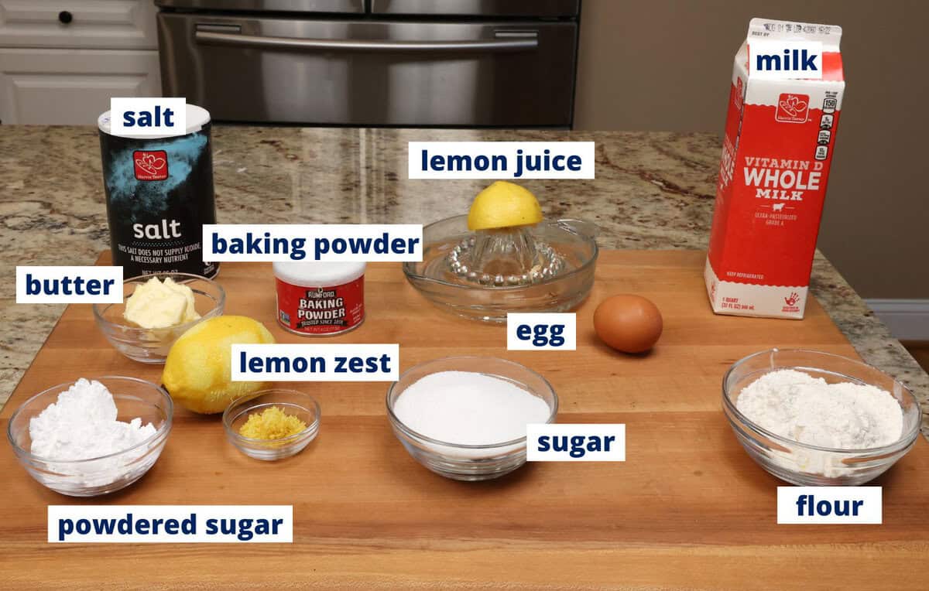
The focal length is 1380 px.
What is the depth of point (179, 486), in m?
0.933
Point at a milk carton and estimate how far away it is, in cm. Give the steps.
Pixel: (774, 169)
Edge pixels: (752, 313), (796, 24)
Span in pixels = √((796 − 752)² + (313 − 24)²) = 292 px
Actual span ≈ 23.4 cm
Distance from the camera = focal length × actual span / span in pixels = 1380 × 23.4 / 292 = 110.6 cm
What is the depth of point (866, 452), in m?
0.909
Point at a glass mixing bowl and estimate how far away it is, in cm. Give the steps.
Pixel: (807, 455)
Edge pixels: (723, 394), (910, 447)
Span in pixels = √((910 − 723)² + (447 − 394)²) = 194 px
Actual span ≈ 13.3 cm
Distance from the camera = focal length × actual span / span in pixels = 1380 × 13.3 / 194 = 94.6 cm
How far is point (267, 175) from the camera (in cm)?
147.9
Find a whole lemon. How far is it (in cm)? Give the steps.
Pixel: (210, 363)
Edge pixels: (176, 401), (251, 318)
Span in pixels = √((251 − 176)² + (401 − 318)²) = 112 px
Actual span ≈ 7.9 cm
Distance from the camera = focal length × actual span / span in pixels = 1380 × 7.9 / 112 = 97.3 cm
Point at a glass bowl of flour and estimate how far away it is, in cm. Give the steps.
Pixel: (819, 415)
Edge pixels: (723, 394), (916, 436)
Span in pixels = √((916 − 723)² + (436 − 394)²) = 198 px
Actual span ≈ 13.7 cm
Distance from the camera = focal length × actual span / span in pixels = 1380 × 13.7 / 198 = 95.5 cm
